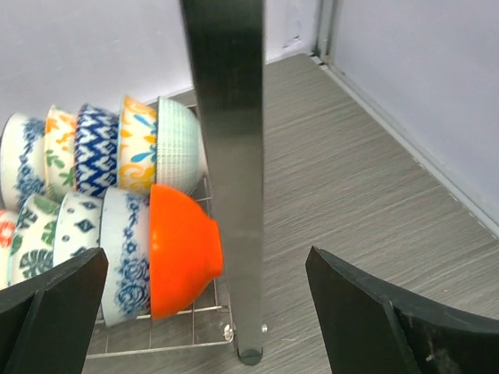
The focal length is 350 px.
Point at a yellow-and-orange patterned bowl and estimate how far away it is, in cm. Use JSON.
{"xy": [138, 120], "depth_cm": 32.1}
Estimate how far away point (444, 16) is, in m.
0.40
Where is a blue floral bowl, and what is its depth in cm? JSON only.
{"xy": [124, 228], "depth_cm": 25.1}
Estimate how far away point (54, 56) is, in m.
0.48
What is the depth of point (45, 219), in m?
0.27
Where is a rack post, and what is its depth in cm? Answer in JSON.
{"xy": [224, 25], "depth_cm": 7.9}
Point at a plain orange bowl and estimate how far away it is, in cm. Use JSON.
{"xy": [186, 253], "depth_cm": 26.1}
